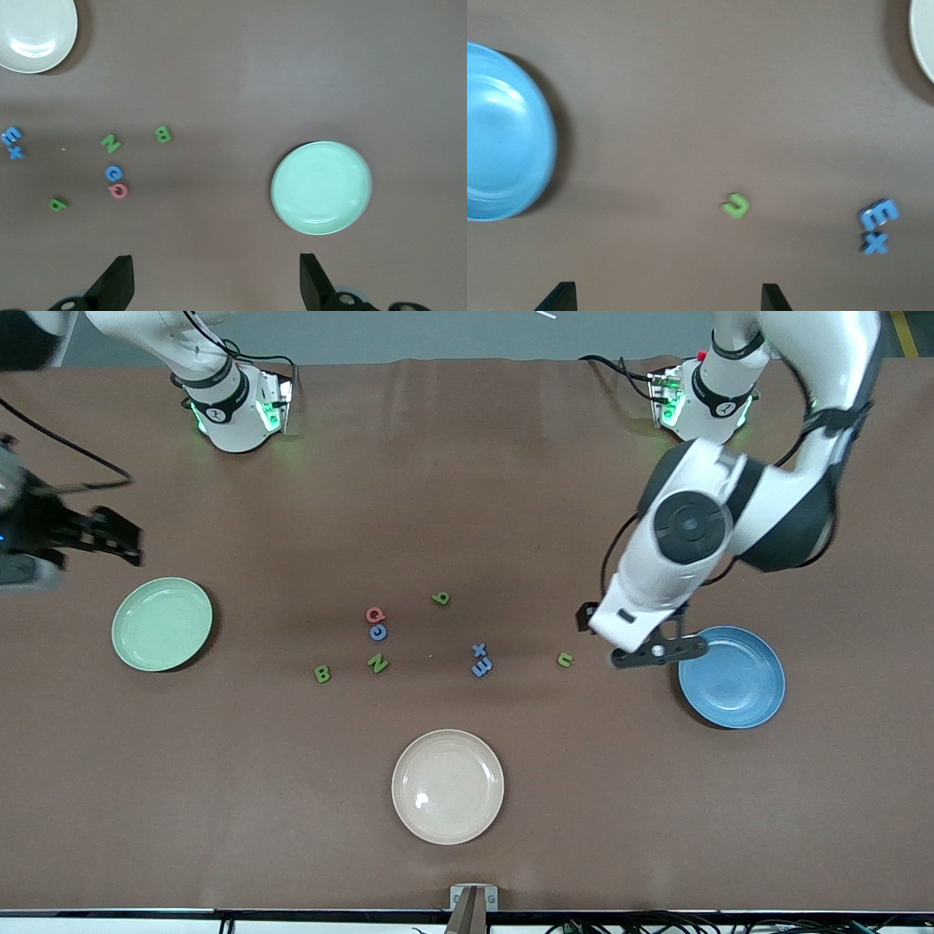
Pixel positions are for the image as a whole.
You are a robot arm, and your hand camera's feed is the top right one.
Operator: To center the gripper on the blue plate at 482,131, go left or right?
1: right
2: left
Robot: 2
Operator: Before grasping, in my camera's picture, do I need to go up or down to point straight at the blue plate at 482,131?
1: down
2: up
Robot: 2
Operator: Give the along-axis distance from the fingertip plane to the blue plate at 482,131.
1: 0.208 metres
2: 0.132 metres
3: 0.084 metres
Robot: 1
